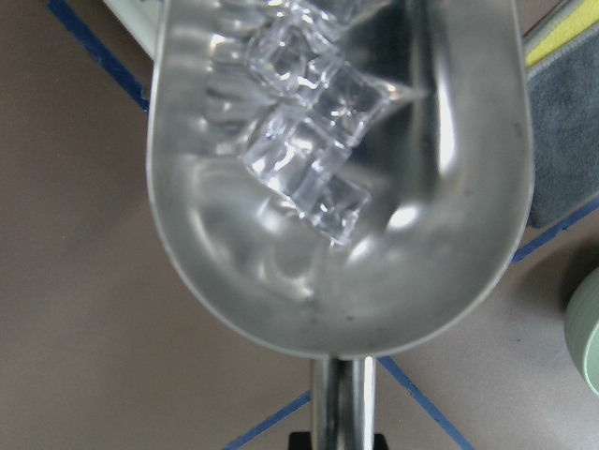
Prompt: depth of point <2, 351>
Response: 0.338 metres

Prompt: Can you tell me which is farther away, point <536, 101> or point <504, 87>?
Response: point <536, 101>

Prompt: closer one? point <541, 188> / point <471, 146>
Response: point <471, 146>

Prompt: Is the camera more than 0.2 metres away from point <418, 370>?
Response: yes

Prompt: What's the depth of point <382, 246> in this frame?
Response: 0.136 metres

